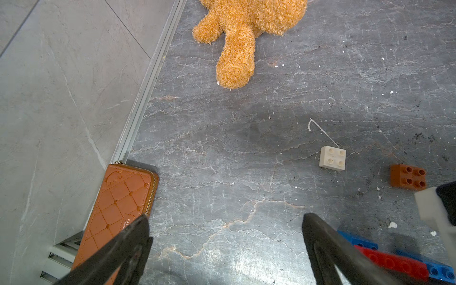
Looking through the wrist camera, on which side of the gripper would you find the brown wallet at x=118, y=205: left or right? Left
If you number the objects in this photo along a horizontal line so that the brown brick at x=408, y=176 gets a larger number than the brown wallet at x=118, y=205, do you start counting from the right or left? Left
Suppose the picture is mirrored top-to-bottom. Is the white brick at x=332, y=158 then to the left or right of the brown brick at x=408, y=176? Left
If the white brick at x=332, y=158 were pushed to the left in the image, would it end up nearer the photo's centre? Yes
